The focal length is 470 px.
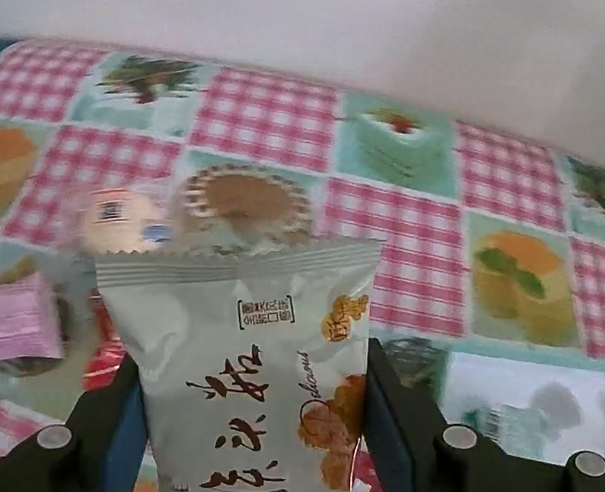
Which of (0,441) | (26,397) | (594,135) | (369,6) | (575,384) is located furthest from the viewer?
(594,135)

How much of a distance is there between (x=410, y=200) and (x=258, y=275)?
304mm

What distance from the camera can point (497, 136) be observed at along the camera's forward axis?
441mm

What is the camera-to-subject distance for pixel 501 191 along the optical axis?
0.402 meters

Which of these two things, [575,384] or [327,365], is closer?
[327,365]

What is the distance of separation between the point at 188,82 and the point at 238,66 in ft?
0.245

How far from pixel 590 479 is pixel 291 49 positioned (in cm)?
44.5

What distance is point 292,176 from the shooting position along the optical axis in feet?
1.227

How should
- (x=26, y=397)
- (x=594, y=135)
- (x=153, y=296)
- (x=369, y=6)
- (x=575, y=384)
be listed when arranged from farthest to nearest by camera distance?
(x=594, y=135), (x=369, y=6), (x=575, y=384), (x=26, y=397), (x=153, y=296)

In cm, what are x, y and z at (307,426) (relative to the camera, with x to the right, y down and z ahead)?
(0.2, 4.1, 10.0)

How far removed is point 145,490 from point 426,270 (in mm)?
251

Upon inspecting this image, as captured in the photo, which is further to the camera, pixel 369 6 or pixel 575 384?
pixel 369 6

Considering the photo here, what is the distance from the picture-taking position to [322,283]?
0.100 m

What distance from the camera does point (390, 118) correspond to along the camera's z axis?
41.9cm

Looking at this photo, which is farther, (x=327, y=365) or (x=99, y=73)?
(x=99, y=73)

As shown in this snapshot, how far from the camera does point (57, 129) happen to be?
1.192 feet

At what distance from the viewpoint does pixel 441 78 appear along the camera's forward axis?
1.422 ft

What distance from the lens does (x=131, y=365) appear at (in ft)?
0.321

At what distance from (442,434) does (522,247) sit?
0.343 m

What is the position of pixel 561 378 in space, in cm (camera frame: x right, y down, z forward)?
(20.3, 10.3, 31.1)

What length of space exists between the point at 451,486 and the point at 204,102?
0.381 meters

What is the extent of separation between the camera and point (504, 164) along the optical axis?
1.369ft

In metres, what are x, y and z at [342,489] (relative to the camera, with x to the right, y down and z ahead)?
(0.011, 0.060, 0.104)
